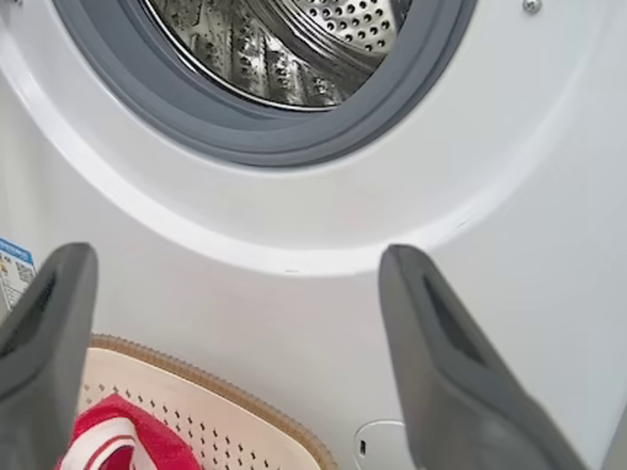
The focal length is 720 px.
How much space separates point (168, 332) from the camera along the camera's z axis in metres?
0.618

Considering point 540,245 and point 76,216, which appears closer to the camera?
point 540,245

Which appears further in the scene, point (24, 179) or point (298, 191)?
point (24, 179)

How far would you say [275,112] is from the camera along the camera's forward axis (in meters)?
0.515

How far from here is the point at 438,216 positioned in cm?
44.3

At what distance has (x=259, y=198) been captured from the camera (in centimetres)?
51.2

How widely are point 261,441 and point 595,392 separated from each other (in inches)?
8.83

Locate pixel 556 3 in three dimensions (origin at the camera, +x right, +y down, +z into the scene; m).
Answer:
(0.114, -0.110, 0.349)

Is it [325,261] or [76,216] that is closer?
[325,261]

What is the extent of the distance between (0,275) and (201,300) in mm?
289

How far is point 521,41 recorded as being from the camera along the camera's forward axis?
367 mm

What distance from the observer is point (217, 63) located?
23.28 inches

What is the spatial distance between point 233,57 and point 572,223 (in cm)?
40.3

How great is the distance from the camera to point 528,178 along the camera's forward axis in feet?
1.275

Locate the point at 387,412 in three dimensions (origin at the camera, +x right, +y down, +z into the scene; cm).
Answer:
(4.8, 12.4, 53.4)

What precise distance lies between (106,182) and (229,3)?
10.46 inches

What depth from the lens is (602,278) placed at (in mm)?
400

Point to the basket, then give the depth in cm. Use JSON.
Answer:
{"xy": [245, 443], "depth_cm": 53.9}
